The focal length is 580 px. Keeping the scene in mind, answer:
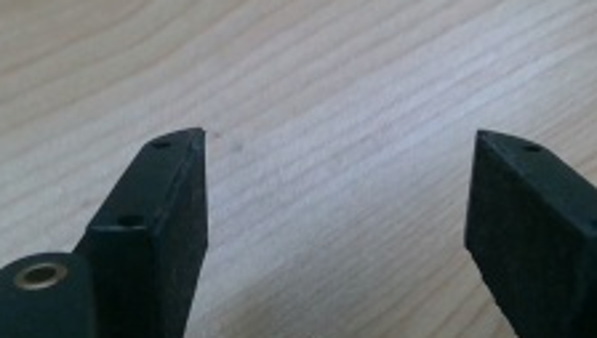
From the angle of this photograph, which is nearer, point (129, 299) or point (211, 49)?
point (129, 299)

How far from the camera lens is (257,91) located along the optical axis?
0.151 metres

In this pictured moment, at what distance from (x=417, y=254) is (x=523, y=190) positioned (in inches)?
2.00

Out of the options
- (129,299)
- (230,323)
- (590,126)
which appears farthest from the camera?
(590,126)

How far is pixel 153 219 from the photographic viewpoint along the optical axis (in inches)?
2.86

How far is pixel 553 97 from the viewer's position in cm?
15.0

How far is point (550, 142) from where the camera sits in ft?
0.474

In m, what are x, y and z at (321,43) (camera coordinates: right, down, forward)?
(0.006, -0.035, 0.158)

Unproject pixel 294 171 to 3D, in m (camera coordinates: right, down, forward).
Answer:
(-0.001, 0.000, 0.141)

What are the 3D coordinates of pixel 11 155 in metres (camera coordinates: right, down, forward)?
(-0.072, -0.003, 0.144)

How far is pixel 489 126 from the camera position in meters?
0.146

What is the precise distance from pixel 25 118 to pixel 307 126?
74mm

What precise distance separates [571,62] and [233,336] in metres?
0.112

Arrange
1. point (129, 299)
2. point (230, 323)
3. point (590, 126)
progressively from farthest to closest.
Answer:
1. point (590, 126)
2. point (230, 323)
3. point (129, 299)

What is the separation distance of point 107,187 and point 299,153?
4.7cm

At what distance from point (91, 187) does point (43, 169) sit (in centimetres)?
1.4

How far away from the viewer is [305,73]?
0.154 metres

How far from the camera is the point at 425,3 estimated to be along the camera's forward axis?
0.164 meters

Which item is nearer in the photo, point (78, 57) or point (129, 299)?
point (129, 299)

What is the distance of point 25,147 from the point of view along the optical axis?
0.145m

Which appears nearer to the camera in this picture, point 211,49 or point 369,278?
point 369,278

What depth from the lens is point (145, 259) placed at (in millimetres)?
72

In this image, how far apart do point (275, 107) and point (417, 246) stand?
0.162 ft
